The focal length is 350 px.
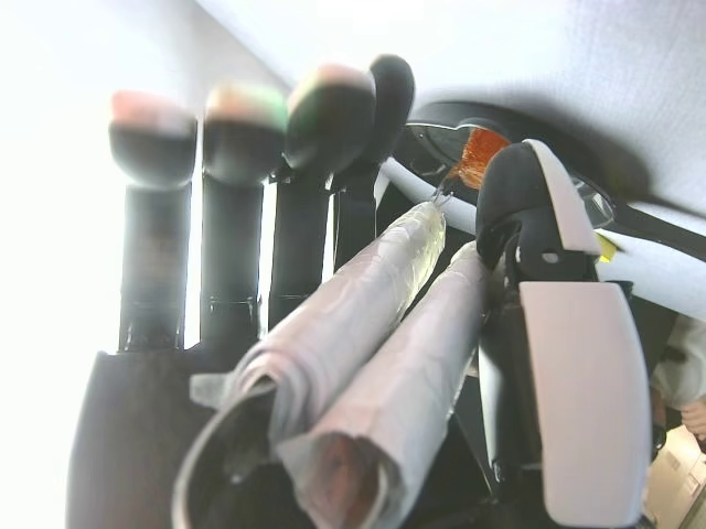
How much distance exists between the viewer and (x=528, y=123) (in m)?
0.164
